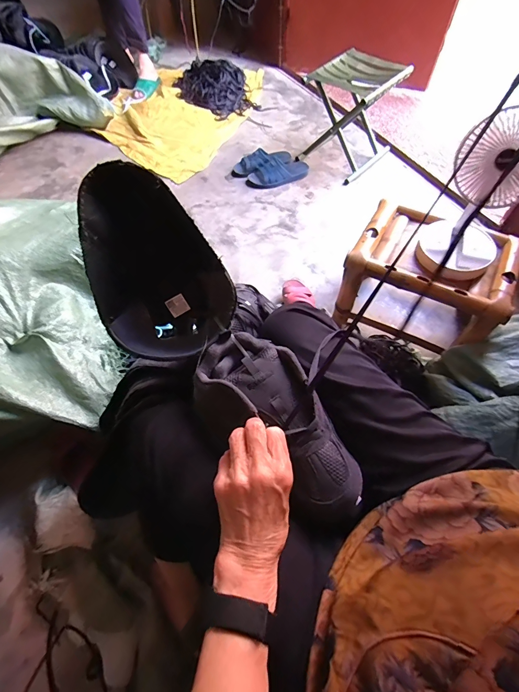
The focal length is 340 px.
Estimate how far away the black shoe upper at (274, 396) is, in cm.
39.6
